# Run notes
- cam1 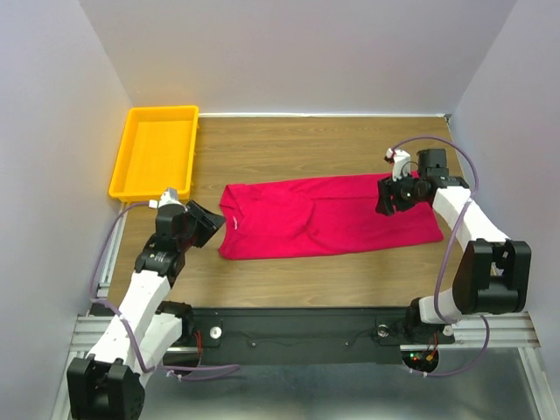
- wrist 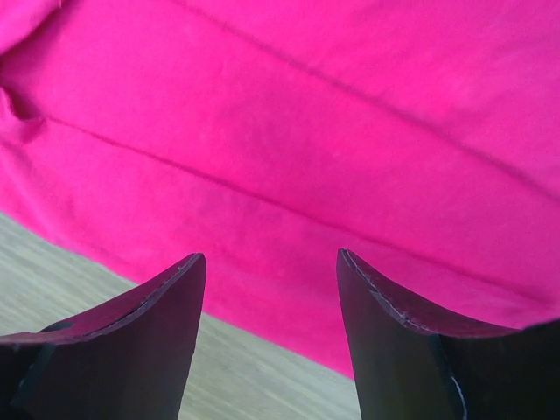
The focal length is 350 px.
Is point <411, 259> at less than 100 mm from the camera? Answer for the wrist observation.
No.

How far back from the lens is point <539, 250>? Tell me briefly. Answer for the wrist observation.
The camera sees point <539, 250> at a depth of 200 mm.

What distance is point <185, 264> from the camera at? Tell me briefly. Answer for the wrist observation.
Point <185, 264> appears at a camera distance of 123 mm.

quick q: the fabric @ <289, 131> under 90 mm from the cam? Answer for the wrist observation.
No.

